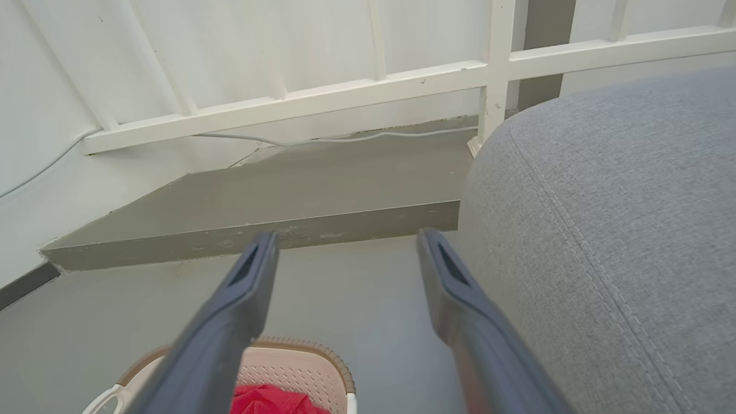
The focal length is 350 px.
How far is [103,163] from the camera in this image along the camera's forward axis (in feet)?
2.407

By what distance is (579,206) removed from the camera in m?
0.233

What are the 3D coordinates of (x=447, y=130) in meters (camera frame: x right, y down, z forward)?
(0.184, -0.178, 0.830)

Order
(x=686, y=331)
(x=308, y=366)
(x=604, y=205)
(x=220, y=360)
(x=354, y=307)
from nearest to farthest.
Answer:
(x=220, y=360)
(x=686, y=331)
(x=604, y=205)
(x=308, y=366)
(x=354, y=307)

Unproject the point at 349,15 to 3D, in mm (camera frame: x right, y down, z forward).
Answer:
(-43, -439, 792)

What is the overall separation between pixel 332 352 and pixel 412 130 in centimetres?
62.3

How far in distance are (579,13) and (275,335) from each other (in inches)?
34.63

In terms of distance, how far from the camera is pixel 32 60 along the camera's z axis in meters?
0.585

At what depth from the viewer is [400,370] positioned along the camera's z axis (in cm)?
47.9

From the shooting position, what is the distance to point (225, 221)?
69.0 cm

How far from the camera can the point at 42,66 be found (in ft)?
1.961

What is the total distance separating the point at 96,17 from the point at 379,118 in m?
0.646

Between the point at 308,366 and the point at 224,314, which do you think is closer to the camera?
the point at 224,314

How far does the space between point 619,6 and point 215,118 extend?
0.731m

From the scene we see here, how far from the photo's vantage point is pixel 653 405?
151 millimetres

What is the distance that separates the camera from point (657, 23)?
0.638m

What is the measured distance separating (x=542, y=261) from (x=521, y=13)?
2.602 ft

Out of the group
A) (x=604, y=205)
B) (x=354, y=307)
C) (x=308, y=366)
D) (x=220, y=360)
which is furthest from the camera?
(x=354, y=307)

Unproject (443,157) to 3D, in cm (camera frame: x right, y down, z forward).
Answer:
(15.9, -10.6, 75.1)

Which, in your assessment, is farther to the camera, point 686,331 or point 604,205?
point 604,205

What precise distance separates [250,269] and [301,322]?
51.0cm

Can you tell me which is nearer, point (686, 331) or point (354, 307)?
point (686, 331)

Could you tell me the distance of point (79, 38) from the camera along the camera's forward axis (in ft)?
2.043
